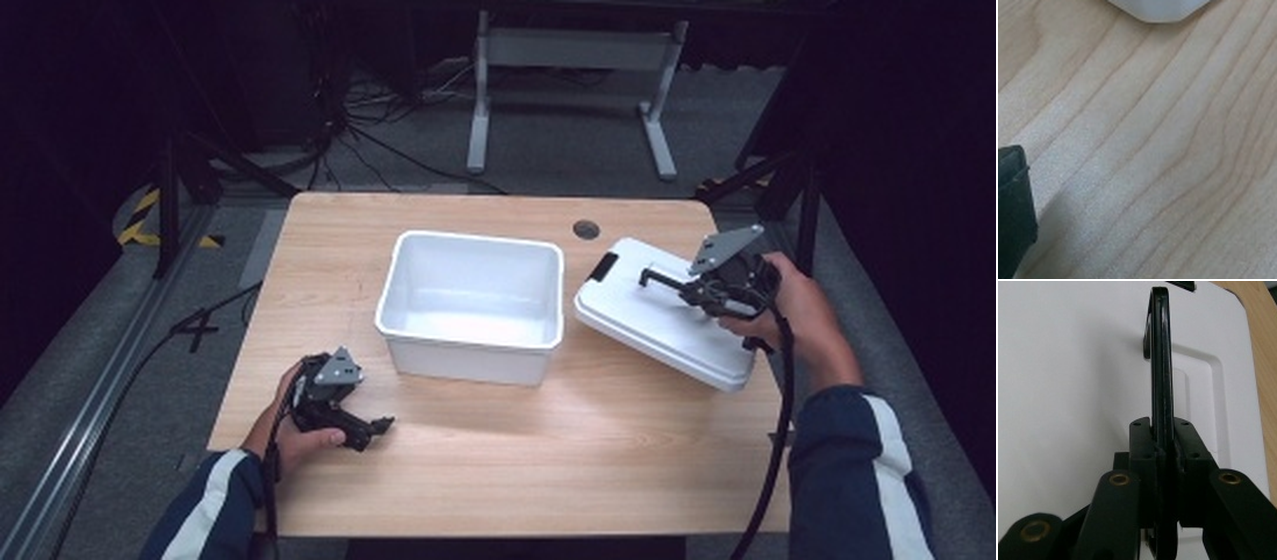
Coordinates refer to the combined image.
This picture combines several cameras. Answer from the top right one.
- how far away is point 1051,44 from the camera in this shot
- About 132 mm from the camera.
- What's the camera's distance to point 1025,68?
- 130 mm from the camera.
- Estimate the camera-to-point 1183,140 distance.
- It's roughly 111 mm from the lens.
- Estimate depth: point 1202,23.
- 128 mm, roughly.
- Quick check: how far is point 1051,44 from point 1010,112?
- About 25 mm apart.
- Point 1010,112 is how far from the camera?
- I'd estimate 124 mm.
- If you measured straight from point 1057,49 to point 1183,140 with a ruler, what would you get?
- Around 49 mm, point to point.
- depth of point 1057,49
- 131 mm from the camera.
